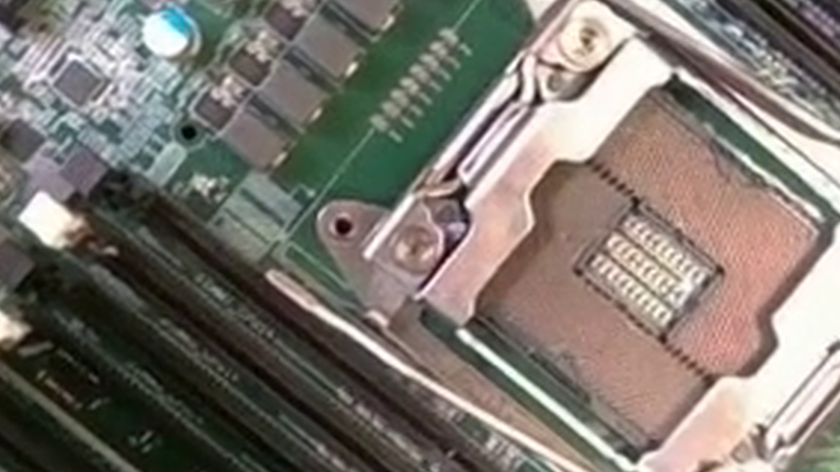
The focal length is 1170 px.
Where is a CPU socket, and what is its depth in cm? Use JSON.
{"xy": [654, 256], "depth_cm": 20.9}
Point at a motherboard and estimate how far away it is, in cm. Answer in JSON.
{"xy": [268, 4], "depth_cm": 20.9}
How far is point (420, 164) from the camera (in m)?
0.210
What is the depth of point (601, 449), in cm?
20.5
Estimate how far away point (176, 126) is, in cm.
21.2
